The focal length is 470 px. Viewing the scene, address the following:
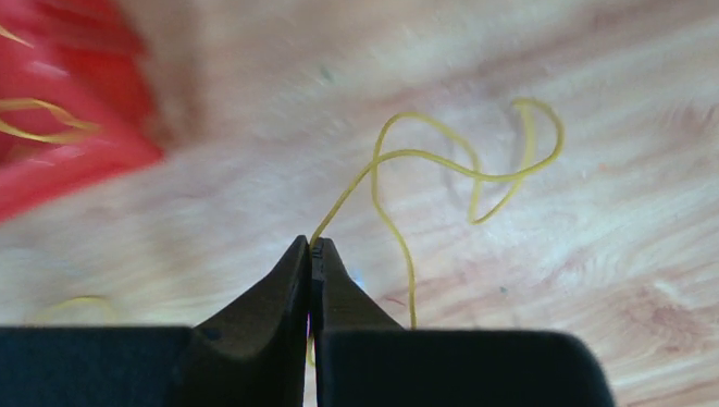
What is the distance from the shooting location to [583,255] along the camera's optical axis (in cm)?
23.1

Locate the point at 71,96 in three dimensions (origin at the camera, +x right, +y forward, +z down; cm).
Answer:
(-10.6, 16.3, -3.9)

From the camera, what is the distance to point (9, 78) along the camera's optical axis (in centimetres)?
23.2

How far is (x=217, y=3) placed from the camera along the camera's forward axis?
0.718 feet

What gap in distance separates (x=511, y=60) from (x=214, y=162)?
152 mm

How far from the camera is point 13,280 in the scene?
26.1 centimetres

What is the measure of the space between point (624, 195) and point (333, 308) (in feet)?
0.618

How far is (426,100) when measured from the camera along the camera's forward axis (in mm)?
221

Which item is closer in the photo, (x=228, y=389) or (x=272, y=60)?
(x=228, y=389)

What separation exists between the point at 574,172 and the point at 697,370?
11.7 cm

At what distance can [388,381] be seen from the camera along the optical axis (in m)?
0.032

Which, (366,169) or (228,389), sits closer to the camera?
(228,389)

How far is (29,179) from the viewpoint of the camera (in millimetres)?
201

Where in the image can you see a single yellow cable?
(465,163)

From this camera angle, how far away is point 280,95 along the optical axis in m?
0.226

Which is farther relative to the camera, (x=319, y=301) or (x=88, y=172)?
(x=88, y=172)

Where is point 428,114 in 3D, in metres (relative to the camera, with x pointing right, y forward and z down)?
(0.032, 0.223, -0.042)

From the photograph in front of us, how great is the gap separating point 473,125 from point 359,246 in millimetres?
81

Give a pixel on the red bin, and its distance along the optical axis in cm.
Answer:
(8,147), 23.9 cm
